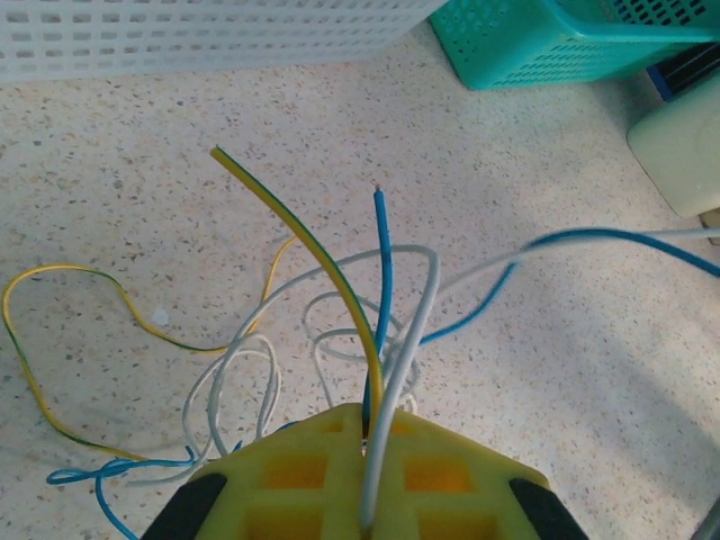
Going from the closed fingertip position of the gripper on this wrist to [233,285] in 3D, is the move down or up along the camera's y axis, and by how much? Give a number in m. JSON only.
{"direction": "up", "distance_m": 0.026}

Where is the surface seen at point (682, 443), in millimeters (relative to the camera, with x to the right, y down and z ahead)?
(263, 142, 353)

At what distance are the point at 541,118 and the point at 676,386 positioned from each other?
0.267 meters

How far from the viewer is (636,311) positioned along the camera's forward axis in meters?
0.382

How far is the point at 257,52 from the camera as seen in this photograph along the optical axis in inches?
9.91

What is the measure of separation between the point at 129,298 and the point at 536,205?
310 mm

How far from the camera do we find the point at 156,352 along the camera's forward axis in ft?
0.663

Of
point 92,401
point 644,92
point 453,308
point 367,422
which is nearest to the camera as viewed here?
point 367,422

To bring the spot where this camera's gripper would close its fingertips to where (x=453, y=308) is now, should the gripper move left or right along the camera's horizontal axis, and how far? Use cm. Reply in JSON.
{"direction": "right", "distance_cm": 6.1}

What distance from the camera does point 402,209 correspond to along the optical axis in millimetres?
297

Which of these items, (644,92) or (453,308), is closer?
(453,308)

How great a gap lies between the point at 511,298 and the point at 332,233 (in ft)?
0.469

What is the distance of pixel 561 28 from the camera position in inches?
10.51

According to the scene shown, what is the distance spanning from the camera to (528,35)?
29.5 cm

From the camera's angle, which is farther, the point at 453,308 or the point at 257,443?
the point at 453,308

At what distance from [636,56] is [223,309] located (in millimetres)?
444

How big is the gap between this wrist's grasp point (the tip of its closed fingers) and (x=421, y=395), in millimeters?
173

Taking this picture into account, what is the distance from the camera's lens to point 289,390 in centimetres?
22.4

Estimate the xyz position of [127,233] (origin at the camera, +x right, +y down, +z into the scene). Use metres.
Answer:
(-0.114, -0.018, 0.213)

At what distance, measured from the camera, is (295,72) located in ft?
0.966

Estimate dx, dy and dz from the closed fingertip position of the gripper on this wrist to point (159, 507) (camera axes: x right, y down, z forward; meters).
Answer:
(-0.086, 0.067, 0.090)

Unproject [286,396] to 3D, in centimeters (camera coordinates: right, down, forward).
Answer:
(-3.7, 6.5, 22.2)

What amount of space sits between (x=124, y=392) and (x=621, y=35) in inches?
14.62

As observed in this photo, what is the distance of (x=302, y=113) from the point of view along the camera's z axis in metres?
0.285

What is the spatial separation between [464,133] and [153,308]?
0.266m

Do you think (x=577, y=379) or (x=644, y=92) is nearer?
(x=577, y=379)

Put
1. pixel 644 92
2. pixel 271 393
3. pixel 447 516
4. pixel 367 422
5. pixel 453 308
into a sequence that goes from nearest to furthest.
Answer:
pixel 447 516, pixel 367 422, pixel 271 393, pixel 453 308, pixel 644 92
